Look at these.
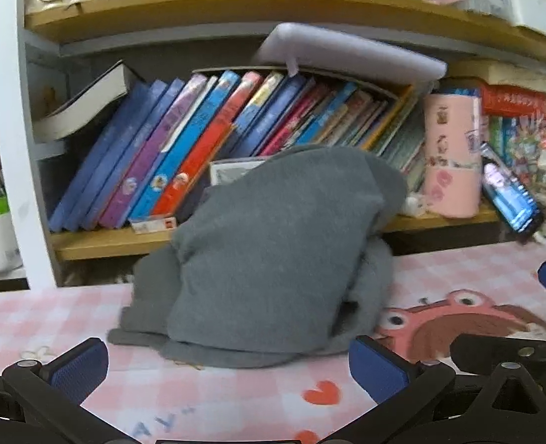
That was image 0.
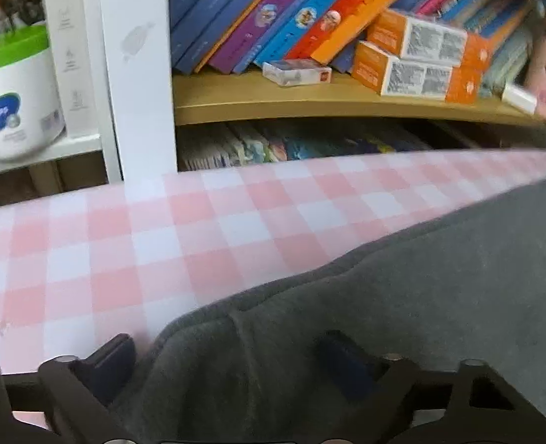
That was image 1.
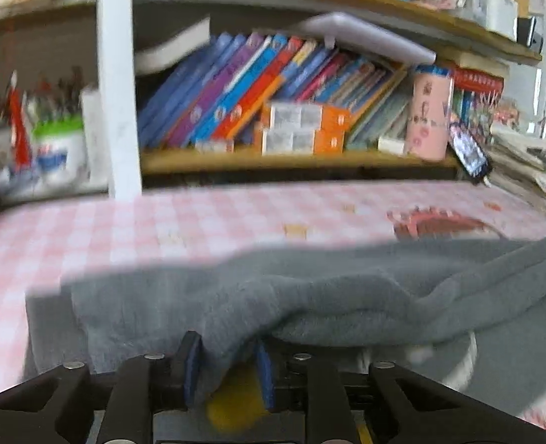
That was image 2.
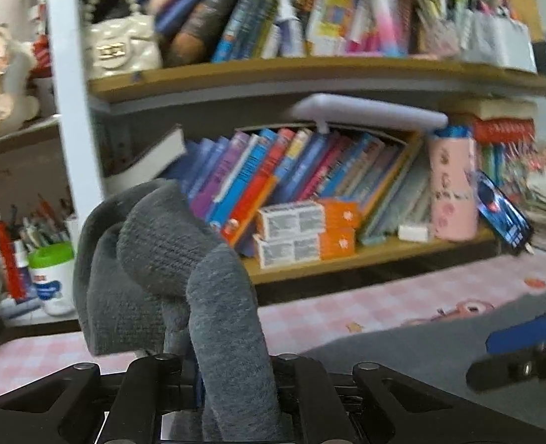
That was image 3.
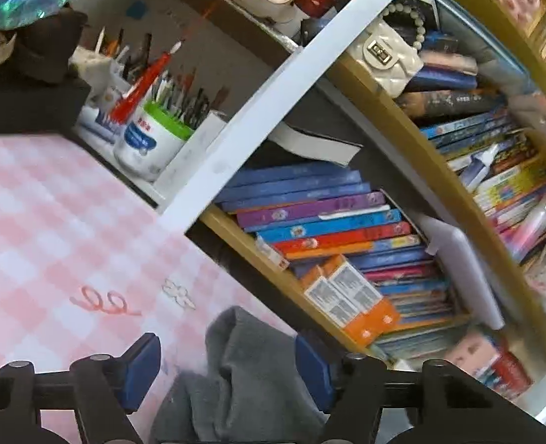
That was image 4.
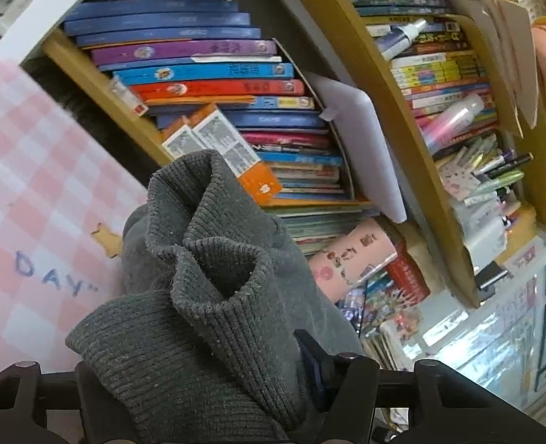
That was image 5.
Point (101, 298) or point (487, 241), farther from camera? Point (487, 241)
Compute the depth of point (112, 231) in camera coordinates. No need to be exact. 28 cm
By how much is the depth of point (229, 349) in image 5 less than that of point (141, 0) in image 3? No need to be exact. 35 cm
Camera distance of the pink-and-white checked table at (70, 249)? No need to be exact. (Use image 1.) 19 cm
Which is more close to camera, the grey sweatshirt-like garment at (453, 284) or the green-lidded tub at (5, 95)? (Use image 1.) The grey sweatshirt-like garment
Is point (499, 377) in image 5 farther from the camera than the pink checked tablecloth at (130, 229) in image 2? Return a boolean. True
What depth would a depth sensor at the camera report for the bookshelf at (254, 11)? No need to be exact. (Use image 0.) 42 cm
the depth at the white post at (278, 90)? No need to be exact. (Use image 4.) 45 cm
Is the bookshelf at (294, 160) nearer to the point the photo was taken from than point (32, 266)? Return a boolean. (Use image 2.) False
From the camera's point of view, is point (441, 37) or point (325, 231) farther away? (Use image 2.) Point (441, 37)
